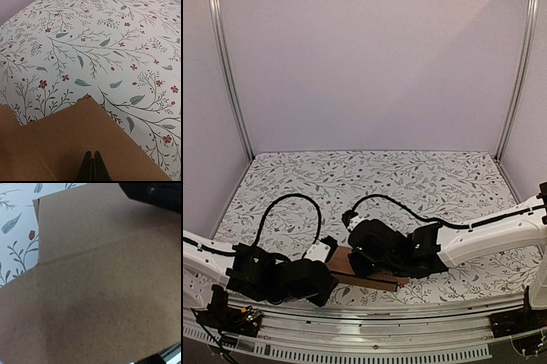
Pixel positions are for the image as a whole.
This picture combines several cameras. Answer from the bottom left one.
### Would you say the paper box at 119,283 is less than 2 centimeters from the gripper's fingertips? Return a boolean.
False

